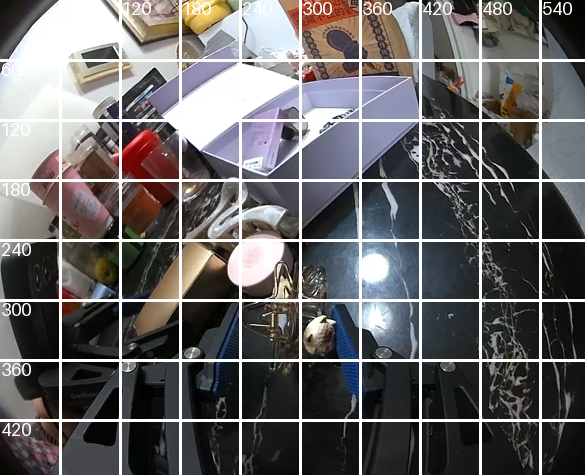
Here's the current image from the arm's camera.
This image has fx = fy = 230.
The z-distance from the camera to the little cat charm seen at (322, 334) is 10.0 centimeters.
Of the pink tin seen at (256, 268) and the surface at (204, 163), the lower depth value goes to the pink tin seen at (256, 268).
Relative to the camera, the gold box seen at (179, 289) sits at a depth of 15.6 centimeters.
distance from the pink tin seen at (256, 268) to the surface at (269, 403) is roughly 9.2 centimeters
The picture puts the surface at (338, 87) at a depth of 27.8 centimeters.
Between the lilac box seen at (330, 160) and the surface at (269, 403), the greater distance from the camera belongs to the lilac box seen at (330, 160).
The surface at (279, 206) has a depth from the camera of 16.2 centimeters.
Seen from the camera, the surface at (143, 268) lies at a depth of 30.4 centimeters.
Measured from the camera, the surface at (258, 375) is 13.0 centimeters away.
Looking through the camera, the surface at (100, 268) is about 30.9 centimeters away.
